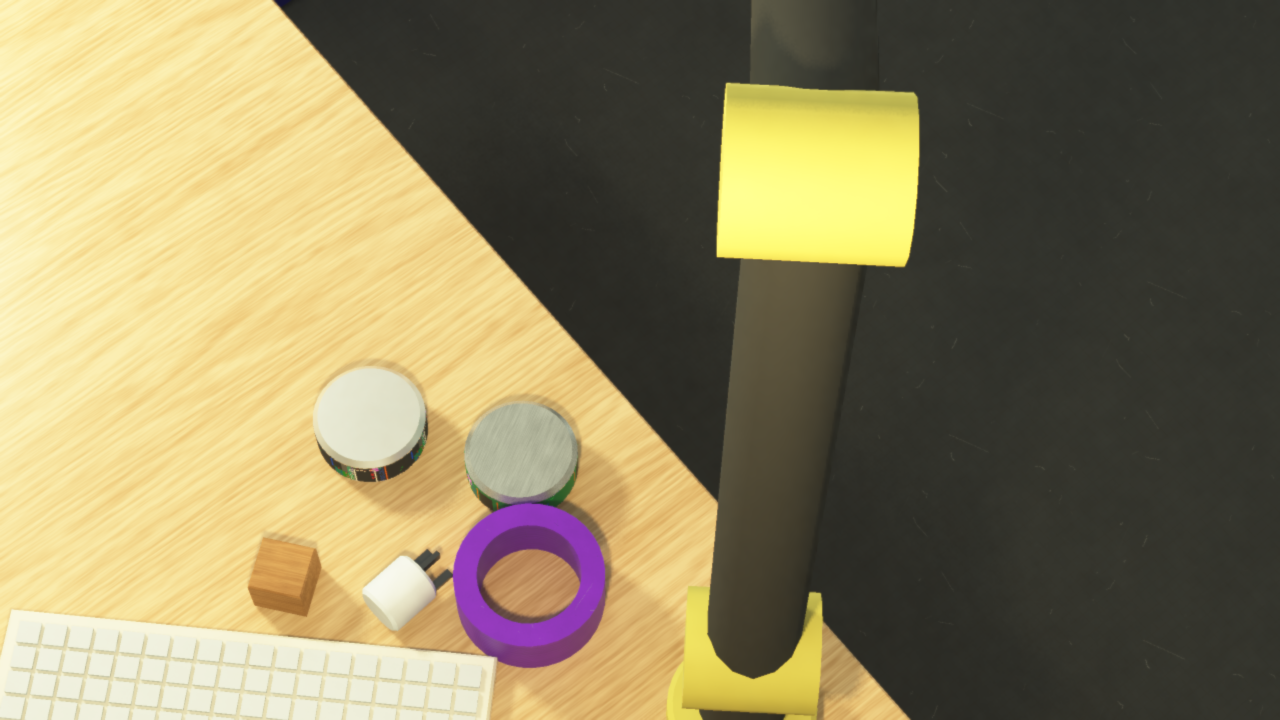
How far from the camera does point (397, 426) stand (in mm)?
1769

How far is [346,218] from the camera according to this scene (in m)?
1.887

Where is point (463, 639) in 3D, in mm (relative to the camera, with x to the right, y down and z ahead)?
(-130, 205, 1733)

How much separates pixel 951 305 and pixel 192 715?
128.9cm

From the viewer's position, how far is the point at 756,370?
48.01 inches

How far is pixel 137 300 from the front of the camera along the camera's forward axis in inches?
72.95

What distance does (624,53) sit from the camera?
9.457 ft

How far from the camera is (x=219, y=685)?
1.698 metres

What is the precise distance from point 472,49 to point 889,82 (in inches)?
20.08

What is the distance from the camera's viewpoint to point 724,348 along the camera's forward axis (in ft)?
8.881

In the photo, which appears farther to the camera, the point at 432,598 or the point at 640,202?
the point at 640,202

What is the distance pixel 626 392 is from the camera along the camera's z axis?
268.1cm

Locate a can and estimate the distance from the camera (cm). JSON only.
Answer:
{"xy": [370, 424], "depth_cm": 177.0}

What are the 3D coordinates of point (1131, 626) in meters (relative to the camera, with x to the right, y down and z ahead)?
(0.534, 0.290, 2.564)

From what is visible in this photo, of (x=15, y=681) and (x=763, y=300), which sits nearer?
(x=763, y=300)

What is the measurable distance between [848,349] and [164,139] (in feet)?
2.868

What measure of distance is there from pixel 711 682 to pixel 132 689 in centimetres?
44.1

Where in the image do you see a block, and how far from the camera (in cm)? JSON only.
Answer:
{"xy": [284, 577], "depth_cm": 171.0}
